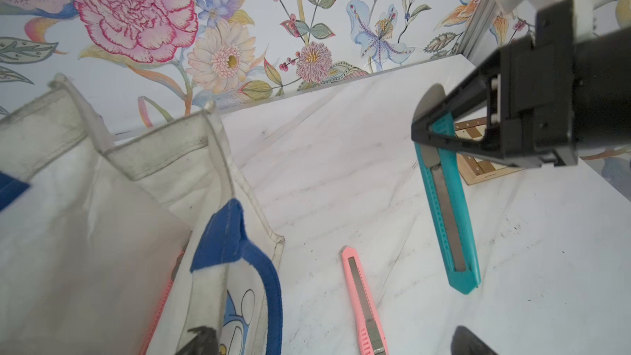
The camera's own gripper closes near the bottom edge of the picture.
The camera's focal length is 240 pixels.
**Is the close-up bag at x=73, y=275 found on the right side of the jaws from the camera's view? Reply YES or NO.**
NO

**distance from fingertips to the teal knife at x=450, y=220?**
about 0.144 m

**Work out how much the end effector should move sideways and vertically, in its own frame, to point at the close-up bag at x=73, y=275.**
left: 0.218 m, then down: 0.049 m

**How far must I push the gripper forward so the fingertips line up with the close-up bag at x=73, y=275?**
about 0.089 m

